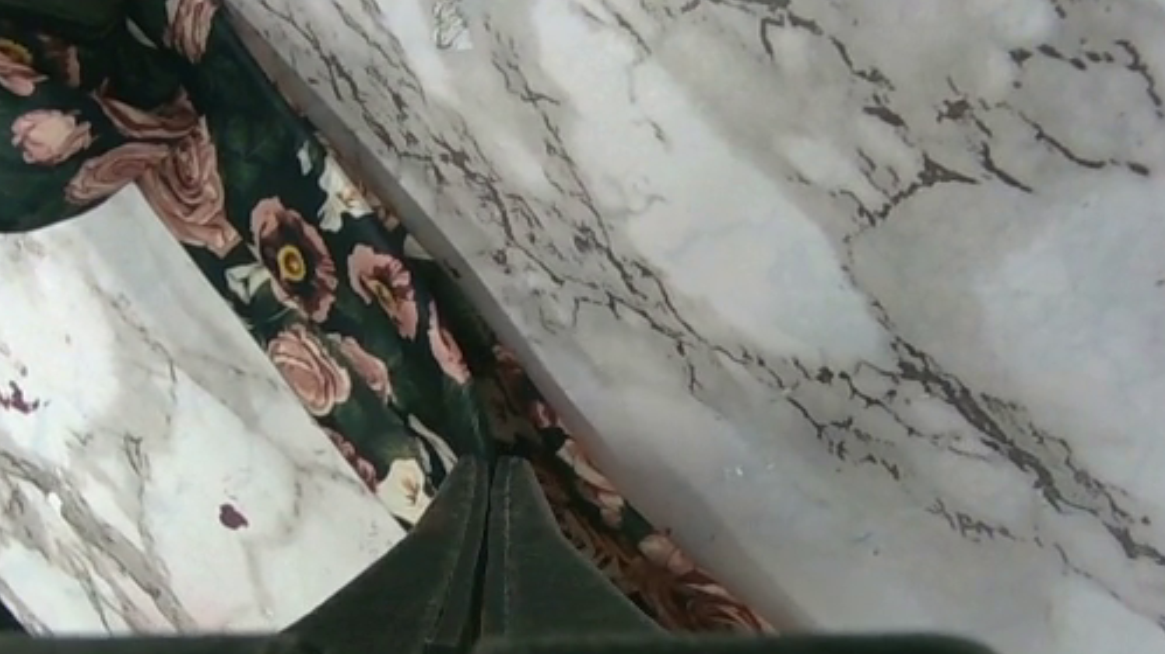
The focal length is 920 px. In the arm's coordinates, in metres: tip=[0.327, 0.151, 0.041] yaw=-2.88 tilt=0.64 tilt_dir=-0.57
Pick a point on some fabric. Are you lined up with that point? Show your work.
Fabric: at (5, 131)
Where the gripper would land if lowered vertically: (560, 416)
Offset right in the image ≈ -0.084 m
Offset up in the image ≈ 0.053 m
Image right, in the arm's axes = (cos(yaw), sin(yaw)) = (cos(-2.88), sin(-2.88)) = (-0.966, -0.259)
Image up, in the arm's axes = (-sin(yaw), cos(yaw)) = (0.259, -0.966)
Move = offset right × image right + offset up × image up = -0.084 × (-0.966, -0.259) + 0.053 × (0.259, -0.966) = (0.095, -0.029) m
New position = tip + move = (0.327, 0.151) + (0.095, -0.029) = (0.422, 0.122) m
Length of the move = √(0.095² + (-0.029)²) = 0.099 m
Lined up (within 0.02 m)? 0.099 ≥ 0.02, so no
